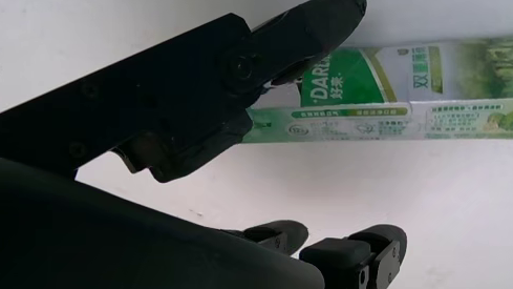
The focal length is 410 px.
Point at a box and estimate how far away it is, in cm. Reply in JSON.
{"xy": [505, 87], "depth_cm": 14.4}
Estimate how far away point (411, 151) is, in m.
0.23
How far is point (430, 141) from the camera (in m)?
0.22
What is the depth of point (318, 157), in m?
0.25
